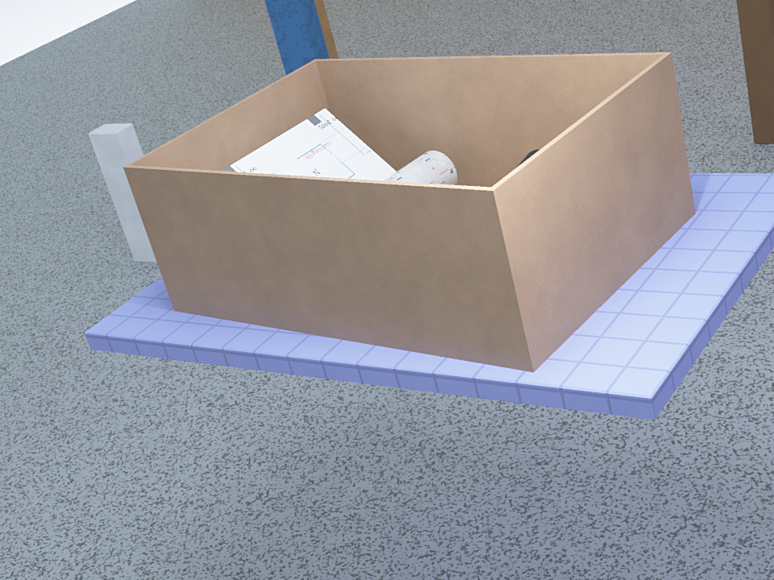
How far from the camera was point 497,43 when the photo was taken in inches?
190.08

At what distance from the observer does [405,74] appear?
6.007 feet

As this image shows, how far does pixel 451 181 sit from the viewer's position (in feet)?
5.868

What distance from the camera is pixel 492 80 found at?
5.705ft

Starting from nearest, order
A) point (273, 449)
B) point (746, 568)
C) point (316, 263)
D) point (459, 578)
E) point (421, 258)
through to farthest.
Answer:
point (421, 258) < point (316, 263) < point (746, 568) < point (459, 578) < point (273, 449)

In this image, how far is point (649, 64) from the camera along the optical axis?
1.575m

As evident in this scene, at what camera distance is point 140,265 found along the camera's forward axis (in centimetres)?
367.6

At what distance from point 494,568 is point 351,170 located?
2.379 ft

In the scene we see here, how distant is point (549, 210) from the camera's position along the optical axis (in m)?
1.382

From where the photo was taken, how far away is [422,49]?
16.446ft

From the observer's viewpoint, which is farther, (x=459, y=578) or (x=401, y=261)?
(x=459, y=578)

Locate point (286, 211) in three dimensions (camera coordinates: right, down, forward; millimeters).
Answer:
(-120, -94, 1517)

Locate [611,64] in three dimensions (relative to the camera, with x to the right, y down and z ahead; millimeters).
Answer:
(284, -287, 1608)

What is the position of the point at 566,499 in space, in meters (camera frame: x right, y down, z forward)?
(0.311, 0.365, 2.203)

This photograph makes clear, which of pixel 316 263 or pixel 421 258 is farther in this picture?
pixel 316 263

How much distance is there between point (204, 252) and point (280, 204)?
189 mm

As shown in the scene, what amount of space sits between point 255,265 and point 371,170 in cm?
29.1

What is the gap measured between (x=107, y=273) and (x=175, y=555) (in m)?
1.507

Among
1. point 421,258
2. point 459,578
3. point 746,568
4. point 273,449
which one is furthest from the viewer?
point 273,449

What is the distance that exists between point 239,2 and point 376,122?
501.7 centimetres

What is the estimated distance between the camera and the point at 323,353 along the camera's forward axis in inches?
61.11

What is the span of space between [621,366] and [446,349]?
209 mm
